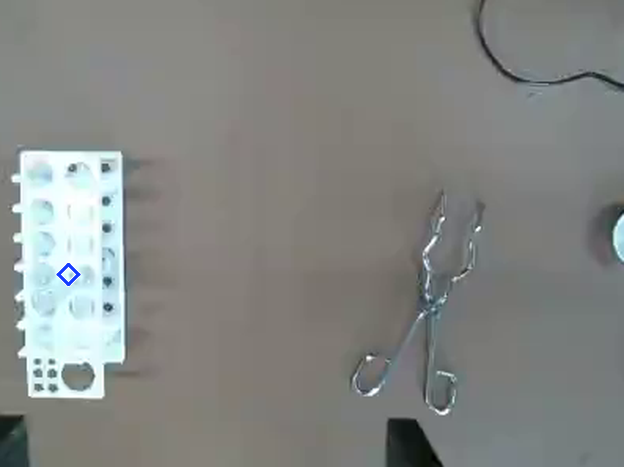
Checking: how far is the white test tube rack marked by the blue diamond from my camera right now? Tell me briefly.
21.2 inches or so.
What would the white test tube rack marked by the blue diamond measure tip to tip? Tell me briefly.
Maybe 8.8 inches.
